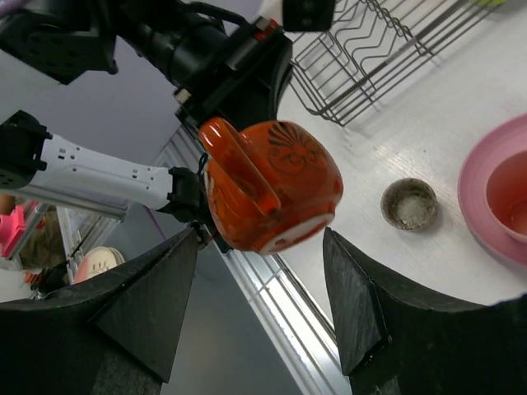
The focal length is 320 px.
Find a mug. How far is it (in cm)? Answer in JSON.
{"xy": [272, 185], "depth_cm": 16.3}
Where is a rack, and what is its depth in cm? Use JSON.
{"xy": [361, 49], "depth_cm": 59.0}
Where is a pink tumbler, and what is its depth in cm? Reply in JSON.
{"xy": [511, 193], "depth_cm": 36.4}
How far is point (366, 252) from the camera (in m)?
0.488
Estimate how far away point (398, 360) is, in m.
0.061
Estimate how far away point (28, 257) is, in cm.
132.5
